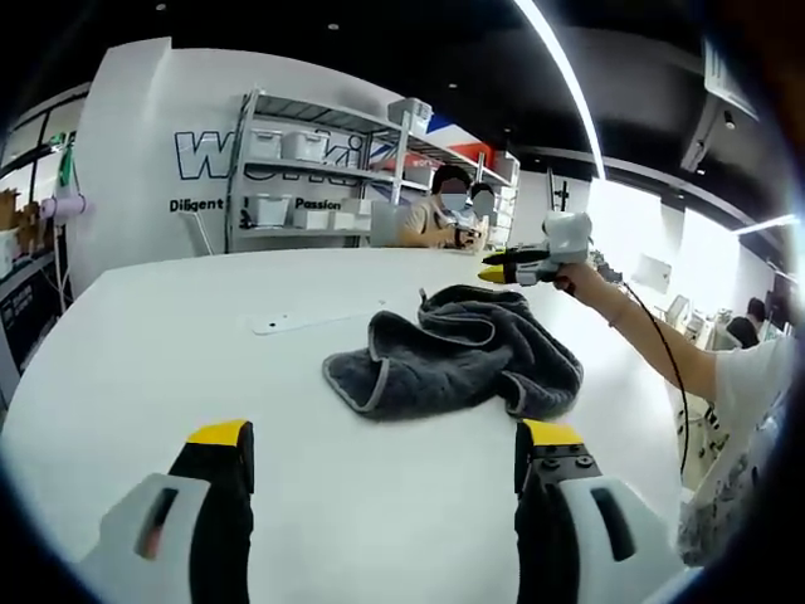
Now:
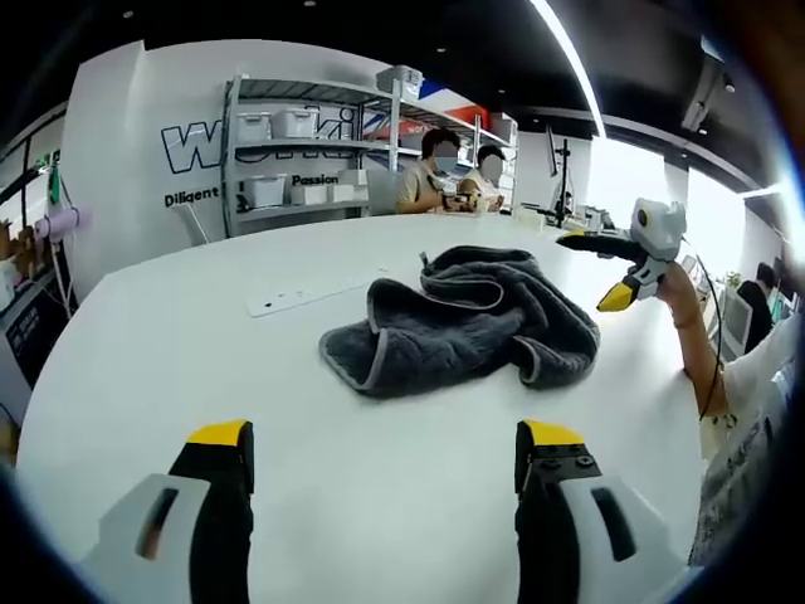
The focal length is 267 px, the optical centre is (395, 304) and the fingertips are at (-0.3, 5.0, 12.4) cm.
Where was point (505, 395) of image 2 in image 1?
[493, 423]
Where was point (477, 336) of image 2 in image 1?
[469, 369]
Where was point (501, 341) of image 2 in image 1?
[491, 375]
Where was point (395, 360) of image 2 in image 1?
[395, 387]
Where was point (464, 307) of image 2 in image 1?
[458, 343]
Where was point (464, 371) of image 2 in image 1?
[457, 400]
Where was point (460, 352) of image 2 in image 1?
[454, 383]
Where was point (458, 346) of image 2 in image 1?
[452, 377]
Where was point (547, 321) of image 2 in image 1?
[534, 359]
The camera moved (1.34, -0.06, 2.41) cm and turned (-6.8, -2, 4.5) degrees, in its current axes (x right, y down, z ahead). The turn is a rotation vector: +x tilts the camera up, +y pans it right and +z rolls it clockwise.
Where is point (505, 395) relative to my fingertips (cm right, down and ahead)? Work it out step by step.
Match in image 1: (493, 423)
Lens distortion: too large to triangulate
Estimated depth ≈ 22.3 cm
Right of the camera ≈ 10.2 cm
Down from the camera ≈ 8.5 cm
Offset = (right, down, depth) - fingertips = (10.2, 8.5, 22.3) - (-0.3, 5.0, 12.4) = (10.5, 3.5, 9.9) cm
If I closed now, would that point be between the fingertips? no
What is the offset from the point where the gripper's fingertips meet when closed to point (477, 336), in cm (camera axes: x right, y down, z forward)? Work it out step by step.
Match in image 1: (469, 369)
Lens distortion: small
With the camera's turn undone = (469, 369) rotated by (6.8, 2, -4.5) degrees = (481, 331)
Disparity in y = 331 - 336 = -5 px, too small to triangulate
Estimated depth ≈ 25.9 cm
Right of the camera ≈ 8.2 cm
Down from the camera ≈ 3.2 cm
Offset = (right, down, depth) - fingertips = (8.2, 3.2, 25.9) - (-0.3, 5.0, 12.4) = (8.5, -1.8, 13.5) cm
If I closed now, would that point be between the fingertips? no
